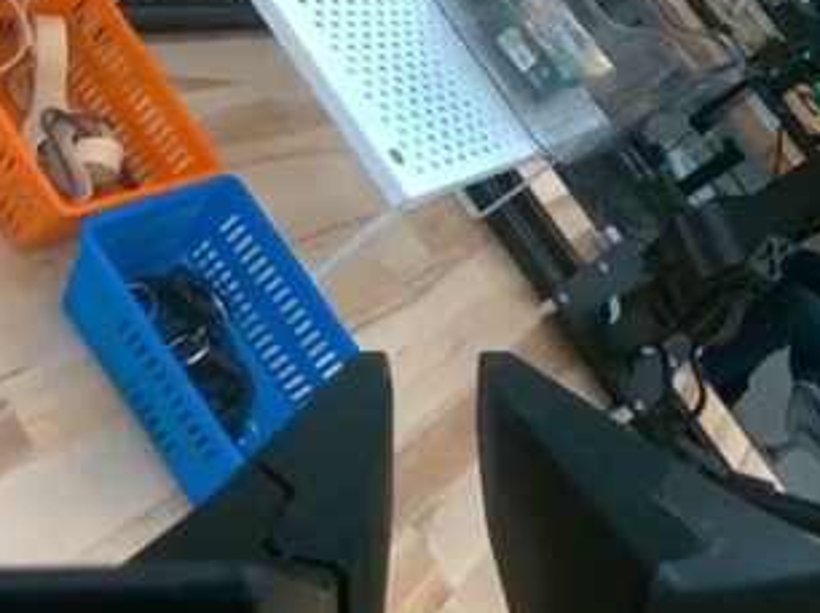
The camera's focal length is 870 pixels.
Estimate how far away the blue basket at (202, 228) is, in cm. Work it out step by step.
True size ≈ 11.6 cm
Edge pixels: (114, 381), (297, 259)
Size in the image = √((297 - 114)² + (381 - 259)²) = 220 px
Distance from the camera = focal length × true size / size in the image = 870 × 11.6 / 220 = 45.9 cm
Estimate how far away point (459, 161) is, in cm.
48.4
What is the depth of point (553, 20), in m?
0.56
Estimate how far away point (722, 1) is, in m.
2.12
